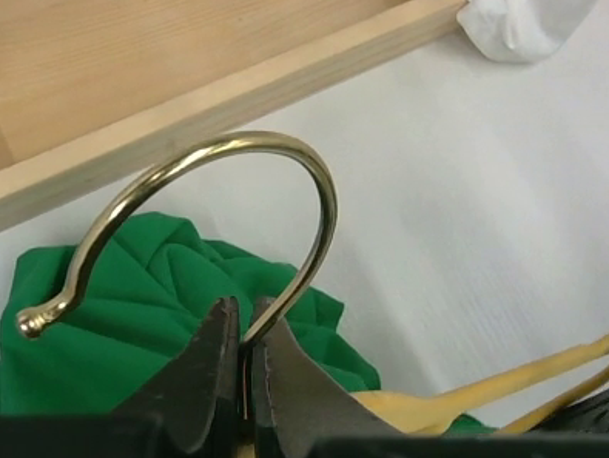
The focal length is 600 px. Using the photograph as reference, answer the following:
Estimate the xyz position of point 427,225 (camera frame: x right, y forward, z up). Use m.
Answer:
(0.088, 0.444, 0.002)

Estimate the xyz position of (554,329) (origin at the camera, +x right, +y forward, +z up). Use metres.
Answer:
(0.177, 0.446, -0.072)

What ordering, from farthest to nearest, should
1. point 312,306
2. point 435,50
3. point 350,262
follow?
point 435,50, point 350,262, point 312,306

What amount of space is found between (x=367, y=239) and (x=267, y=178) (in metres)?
0.08

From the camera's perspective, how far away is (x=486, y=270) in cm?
44.6

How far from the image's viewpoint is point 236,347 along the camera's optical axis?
0.364ft

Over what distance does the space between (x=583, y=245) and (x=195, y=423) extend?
1.504 ft

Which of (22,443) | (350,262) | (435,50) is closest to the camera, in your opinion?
(22,443)

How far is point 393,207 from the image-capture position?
0.44 metres

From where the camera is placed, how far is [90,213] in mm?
380

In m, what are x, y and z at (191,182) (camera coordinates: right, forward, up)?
(-0.077, 0.405, 0.031)

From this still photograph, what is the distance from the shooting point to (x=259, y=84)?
0.38m

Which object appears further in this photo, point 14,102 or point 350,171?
point 350,171

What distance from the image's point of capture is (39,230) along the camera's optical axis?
1.206ft

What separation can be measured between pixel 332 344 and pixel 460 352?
10.2 cm

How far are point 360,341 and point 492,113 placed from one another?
0.711 feet

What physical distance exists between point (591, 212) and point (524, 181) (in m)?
0.06

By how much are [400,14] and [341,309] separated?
0.21 metres

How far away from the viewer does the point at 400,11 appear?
0.43 m

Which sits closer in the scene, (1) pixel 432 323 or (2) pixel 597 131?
(1) pixel 432 323

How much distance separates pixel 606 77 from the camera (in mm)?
534

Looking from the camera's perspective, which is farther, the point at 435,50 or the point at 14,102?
the point at 435,50

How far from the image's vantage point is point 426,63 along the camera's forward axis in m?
0.49
